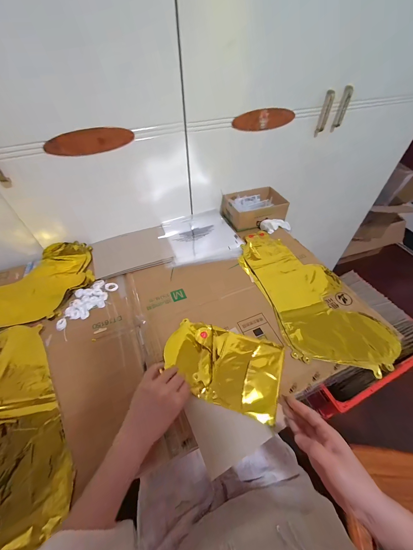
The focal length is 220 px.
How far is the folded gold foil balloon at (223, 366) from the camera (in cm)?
42.3
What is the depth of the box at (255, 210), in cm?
72.7
